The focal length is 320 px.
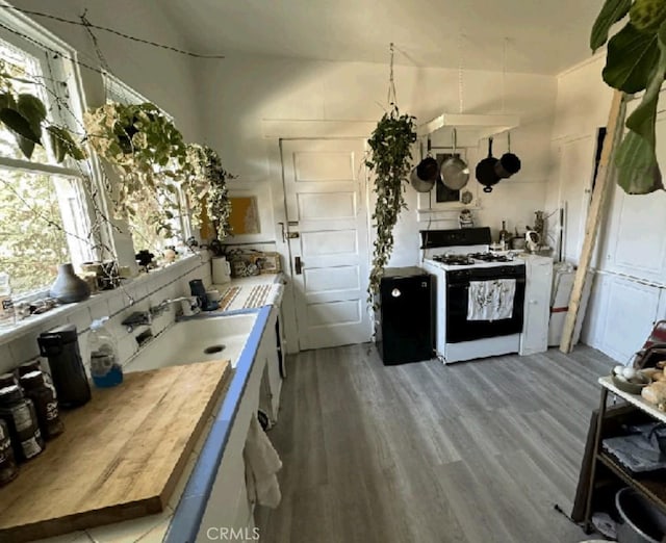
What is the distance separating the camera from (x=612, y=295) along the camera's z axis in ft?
9.43

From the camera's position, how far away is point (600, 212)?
2793 mm

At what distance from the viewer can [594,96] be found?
2.88m

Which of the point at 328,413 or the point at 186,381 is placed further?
the point at 328,413

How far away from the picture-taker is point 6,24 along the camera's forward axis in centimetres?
101

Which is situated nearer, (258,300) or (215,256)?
(258,300)

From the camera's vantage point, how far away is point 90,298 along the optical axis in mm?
1139

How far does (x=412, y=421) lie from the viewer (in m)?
2.22

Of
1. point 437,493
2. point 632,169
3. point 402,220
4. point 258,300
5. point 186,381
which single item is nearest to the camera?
point 632,169

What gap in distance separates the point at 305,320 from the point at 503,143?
8.97ft

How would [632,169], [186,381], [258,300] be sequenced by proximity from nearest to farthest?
[632,169] → [186,381] → [258,300]

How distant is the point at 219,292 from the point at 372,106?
2.20 meters

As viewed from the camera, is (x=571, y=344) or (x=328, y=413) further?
(x=571, y=344)

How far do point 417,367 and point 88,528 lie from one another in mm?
2695

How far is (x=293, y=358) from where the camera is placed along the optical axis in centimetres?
323

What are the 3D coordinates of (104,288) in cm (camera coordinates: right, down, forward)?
(-90, 7, 126)

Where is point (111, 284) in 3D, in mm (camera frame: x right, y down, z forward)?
(-893, 53, 1285)

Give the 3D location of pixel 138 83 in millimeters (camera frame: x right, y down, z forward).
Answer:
(-1055, -1021, 1729)

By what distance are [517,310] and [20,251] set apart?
337cm

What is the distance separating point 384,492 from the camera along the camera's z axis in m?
1.69

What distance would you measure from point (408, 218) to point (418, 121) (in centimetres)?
94

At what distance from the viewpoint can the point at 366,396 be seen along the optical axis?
8.34 ft

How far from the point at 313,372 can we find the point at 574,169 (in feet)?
10.6
